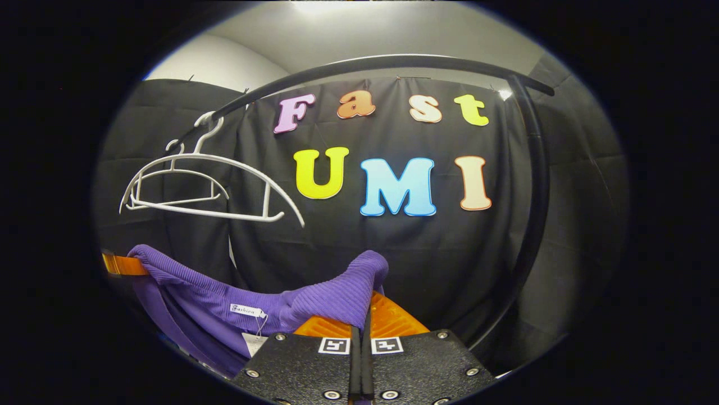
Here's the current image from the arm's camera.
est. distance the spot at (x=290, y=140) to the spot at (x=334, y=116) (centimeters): 33.9
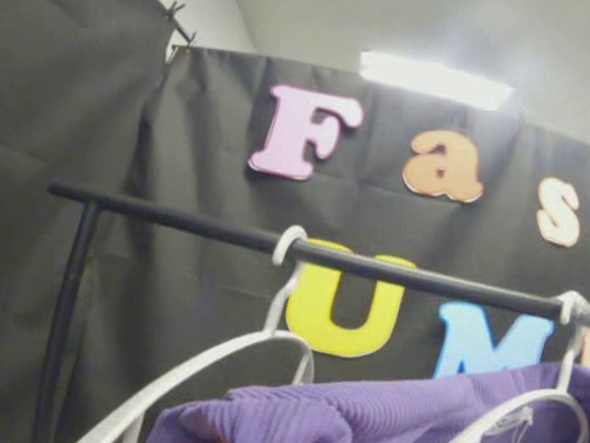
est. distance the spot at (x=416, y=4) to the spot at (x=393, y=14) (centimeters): 24.6
